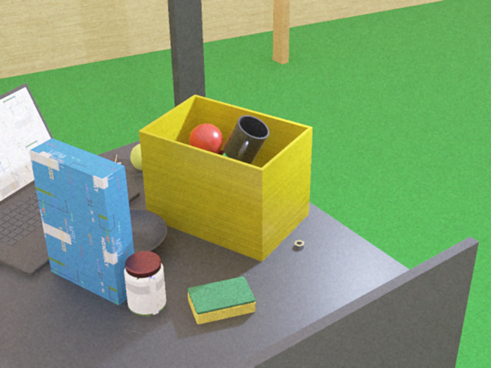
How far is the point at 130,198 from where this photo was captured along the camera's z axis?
5.769ft

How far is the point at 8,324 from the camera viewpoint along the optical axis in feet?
4.68

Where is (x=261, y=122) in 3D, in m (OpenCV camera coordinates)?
(0.033, -0.129, 1.603)

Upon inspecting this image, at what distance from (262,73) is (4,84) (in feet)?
4.16

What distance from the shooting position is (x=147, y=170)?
1.64 m

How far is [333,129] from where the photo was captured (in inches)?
131.41

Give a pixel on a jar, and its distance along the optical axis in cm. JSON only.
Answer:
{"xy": [145, 284], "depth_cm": 139.2}

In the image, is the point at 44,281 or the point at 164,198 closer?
the point at 44,281

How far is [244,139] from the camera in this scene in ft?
5.12

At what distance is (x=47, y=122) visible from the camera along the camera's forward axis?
11.226 feet

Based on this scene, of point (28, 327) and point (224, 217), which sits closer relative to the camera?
point (28, 327)

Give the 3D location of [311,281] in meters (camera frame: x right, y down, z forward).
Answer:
(0.130, 0.193, 1.521)

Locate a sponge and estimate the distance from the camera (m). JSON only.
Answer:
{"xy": [221, 300], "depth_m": 1.432}

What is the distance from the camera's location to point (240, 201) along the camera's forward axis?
152.9 centimetres

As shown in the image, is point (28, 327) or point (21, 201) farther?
point (21, 201)

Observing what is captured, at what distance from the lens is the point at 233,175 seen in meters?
1.51

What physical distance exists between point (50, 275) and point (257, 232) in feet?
1.40

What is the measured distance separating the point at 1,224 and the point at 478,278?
5.005 ft

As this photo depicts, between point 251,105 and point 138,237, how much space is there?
197.0cm
